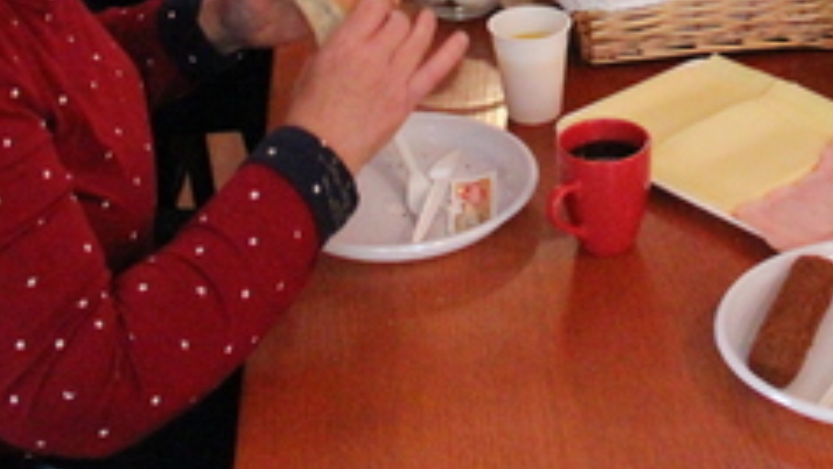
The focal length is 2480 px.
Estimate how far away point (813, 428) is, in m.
1.671
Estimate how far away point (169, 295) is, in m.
1.703
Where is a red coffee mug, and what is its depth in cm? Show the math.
Location: (603, 183)
Edge pixels: (593, 250), (610, 120)
Apparent span = sqrt((610 - 593)^2 + (250 - 120)^2) = 131 px
Real span: about 9.6 cm
Distance = focal length * real span / apparent span = 2480 * 9.6 / 131 = 181.7 cm
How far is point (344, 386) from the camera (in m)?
1.717
